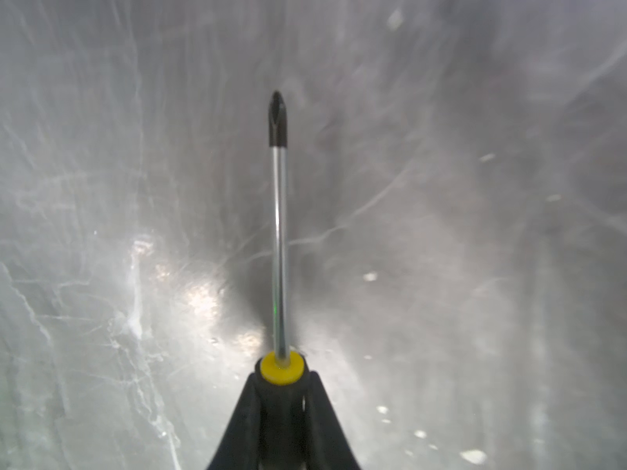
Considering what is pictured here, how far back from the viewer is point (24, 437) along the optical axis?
4.49 inches

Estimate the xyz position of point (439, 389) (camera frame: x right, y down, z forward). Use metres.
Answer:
(0.065, 0.075, 0.143)

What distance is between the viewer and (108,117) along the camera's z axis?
100 mm

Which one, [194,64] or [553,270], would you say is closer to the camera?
[194,64]

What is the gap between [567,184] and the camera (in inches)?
5.34

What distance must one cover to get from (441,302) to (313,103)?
0.349ft

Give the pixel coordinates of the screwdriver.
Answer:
(277,227)

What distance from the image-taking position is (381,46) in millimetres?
113

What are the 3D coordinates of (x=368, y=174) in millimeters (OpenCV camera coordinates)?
(24, -25, 120)

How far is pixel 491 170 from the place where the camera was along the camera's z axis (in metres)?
0.129

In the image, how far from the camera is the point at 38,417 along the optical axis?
114 mm

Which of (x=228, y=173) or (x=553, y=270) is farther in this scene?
(x=553, y=270)

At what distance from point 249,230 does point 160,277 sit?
45mm

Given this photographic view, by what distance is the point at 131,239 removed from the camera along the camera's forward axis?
0.109 meters

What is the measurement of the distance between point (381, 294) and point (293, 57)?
106 millimetres

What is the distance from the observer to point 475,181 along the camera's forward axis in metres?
0.128

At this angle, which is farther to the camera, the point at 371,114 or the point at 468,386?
the point at 468,386

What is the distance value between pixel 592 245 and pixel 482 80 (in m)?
0.095
